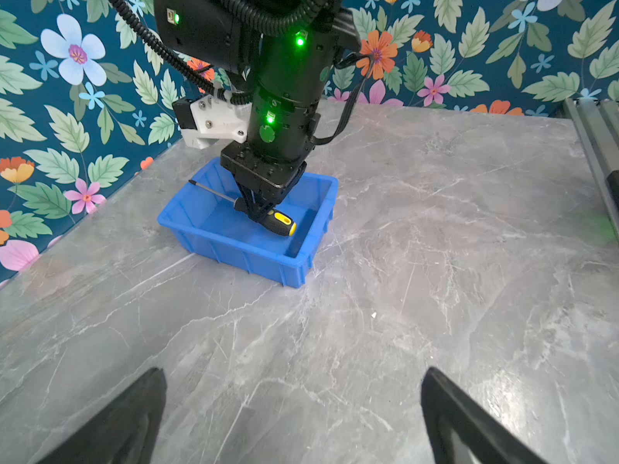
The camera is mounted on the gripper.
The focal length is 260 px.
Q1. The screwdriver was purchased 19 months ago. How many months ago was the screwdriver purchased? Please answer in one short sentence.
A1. The screwdriver was purchased 19 months ago.

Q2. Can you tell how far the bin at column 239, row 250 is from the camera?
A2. It's 29.1 centimeters away.

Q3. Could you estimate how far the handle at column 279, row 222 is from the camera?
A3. I'd say 31.7 centimeters.

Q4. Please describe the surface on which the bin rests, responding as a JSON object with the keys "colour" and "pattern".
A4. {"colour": "grey", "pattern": "marble-like veins"}

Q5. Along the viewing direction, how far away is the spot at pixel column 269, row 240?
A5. It's 36.3 centimeters away.

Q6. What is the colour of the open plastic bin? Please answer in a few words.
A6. Blue

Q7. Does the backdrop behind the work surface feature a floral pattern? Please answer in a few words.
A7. Yes, it does.

